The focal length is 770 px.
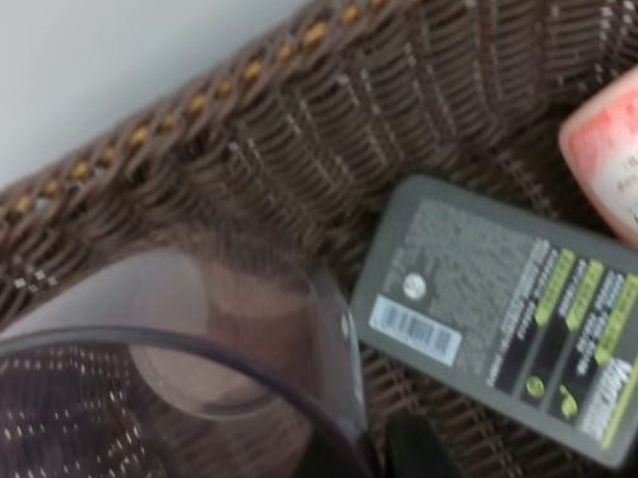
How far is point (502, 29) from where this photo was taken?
26.1cm

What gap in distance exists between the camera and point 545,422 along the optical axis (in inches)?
9.42

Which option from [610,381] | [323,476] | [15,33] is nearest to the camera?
[323,476]

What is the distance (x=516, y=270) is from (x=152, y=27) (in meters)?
0.17

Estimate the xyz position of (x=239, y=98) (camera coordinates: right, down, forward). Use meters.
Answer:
(-0.024, -0.042, 0.236)

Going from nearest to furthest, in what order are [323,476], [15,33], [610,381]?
[323,476]
[610,381]
[15,33]

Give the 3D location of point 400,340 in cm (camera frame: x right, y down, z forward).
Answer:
(2.8, 3.5, 26.2)

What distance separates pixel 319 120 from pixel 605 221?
0.11 meters

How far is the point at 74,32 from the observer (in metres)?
0.31

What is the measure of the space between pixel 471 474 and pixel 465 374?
5.4cm

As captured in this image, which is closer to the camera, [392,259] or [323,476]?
[323,476]

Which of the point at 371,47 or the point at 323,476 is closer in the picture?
the point at 323,476

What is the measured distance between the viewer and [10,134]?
0.32 metres

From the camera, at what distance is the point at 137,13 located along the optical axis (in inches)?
12.26

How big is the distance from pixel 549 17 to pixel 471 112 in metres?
0.04

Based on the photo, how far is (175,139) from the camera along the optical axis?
23.8 centimetres

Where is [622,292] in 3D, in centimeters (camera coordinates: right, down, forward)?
(9.0, 1.6, 22.8)

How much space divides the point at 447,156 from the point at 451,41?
0.06 meters

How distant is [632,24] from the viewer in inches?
10.53

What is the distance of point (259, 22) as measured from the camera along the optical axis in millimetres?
321

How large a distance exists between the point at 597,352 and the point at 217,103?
0.14m

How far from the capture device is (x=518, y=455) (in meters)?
0.28

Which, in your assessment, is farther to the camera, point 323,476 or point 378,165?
point 378,165
